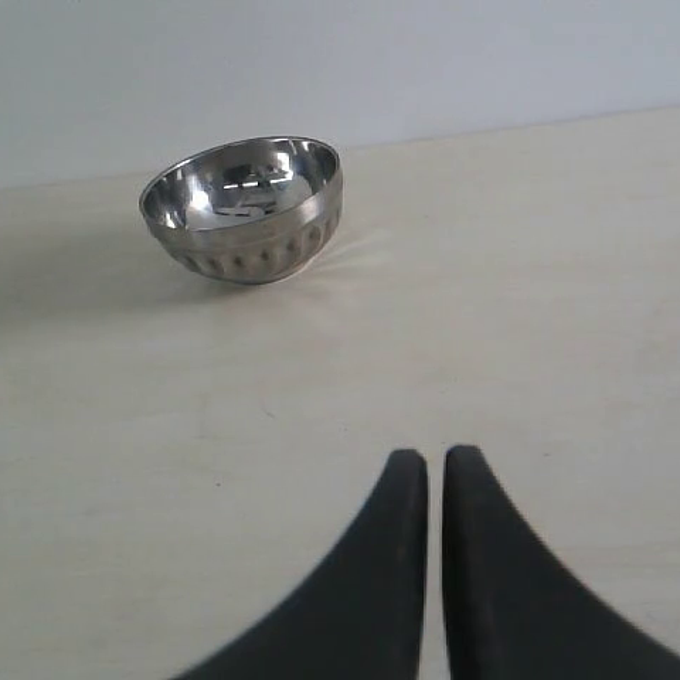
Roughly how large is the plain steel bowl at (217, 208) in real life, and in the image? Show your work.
True size ≈ 12.6 cm
Edges: (140, 210), (340, 210)
Apparent size = 340 − 140 = 200 px
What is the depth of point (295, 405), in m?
0.390
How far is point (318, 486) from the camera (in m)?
0.341
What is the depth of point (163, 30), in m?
0.603
